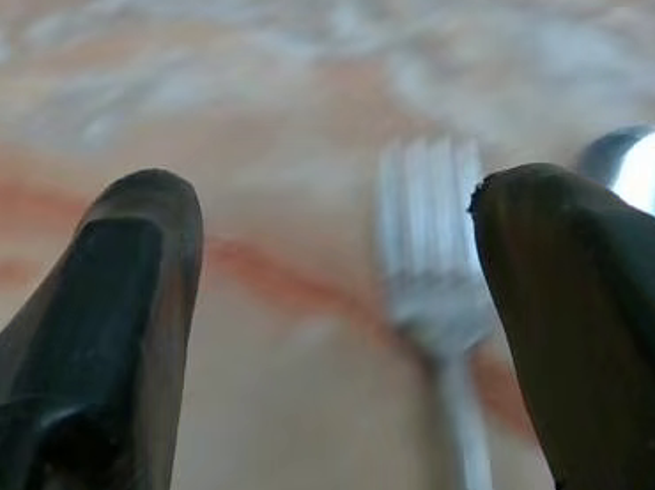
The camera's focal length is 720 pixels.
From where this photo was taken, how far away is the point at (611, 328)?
7.1 cm
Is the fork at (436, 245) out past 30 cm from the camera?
No
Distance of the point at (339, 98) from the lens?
21.6 cm
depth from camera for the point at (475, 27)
23.8 cm
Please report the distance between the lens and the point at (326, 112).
21.2 cm
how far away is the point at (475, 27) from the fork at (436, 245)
9.7 cm
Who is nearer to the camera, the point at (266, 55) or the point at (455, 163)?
The point at (455, 163)
